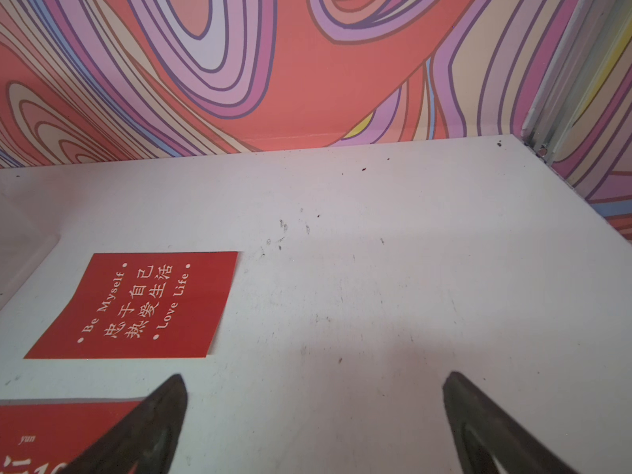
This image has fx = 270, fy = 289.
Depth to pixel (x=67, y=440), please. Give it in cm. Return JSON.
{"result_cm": 16.3}

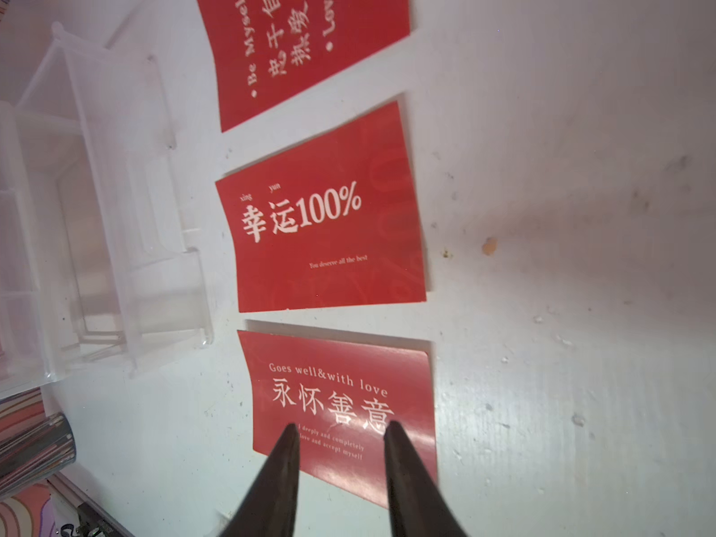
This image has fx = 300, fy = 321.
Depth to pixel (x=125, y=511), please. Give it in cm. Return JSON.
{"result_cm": 40.0}

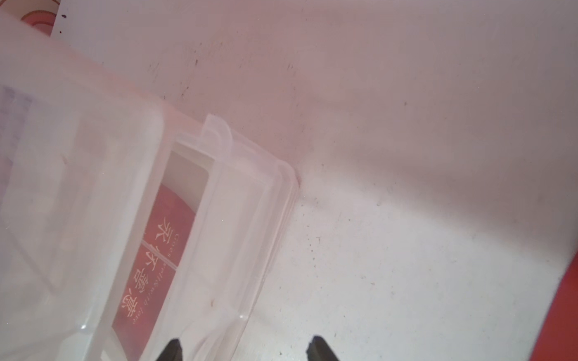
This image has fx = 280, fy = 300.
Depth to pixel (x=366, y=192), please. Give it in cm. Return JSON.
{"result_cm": 19.8}

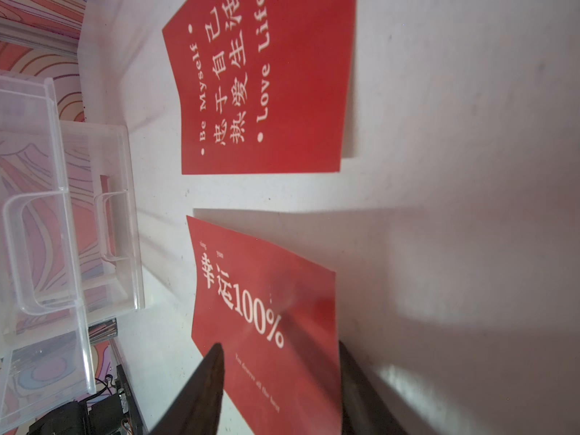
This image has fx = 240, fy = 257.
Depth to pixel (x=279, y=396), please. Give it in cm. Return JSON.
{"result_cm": 11.1}

